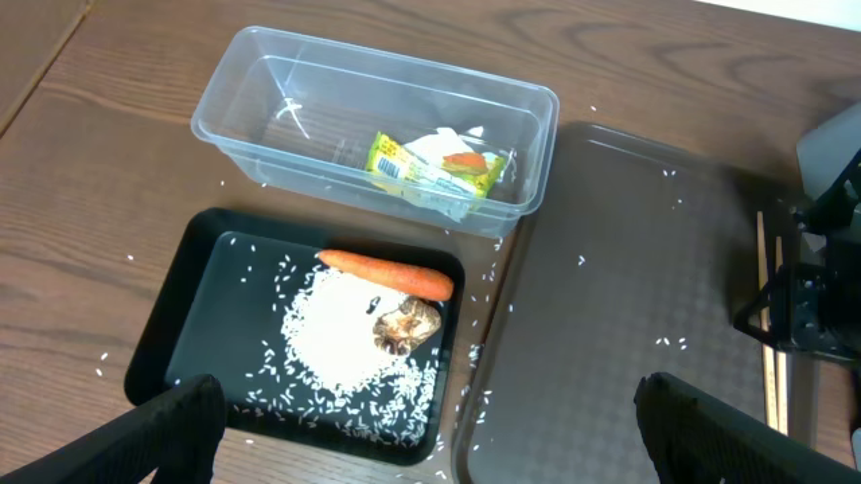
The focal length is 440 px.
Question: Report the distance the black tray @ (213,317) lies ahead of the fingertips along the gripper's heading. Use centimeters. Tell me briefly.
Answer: 27.5 centimeters.

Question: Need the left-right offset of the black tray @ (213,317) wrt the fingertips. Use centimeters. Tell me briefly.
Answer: About 21.4 centimeters left, I think.

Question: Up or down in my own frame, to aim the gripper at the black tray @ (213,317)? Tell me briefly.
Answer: You'd move down.

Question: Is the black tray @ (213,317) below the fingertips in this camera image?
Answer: No.

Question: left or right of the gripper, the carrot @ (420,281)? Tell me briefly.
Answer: Hmm, left.

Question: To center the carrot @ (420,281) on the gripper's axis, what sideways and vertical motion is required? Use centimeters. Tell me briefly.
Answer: Go 1.2 centimeters left and 14.2 centimeters down.

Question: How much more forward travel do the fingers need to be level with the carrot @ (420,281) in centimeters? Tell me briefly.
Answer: 28.2 centimeters forward.

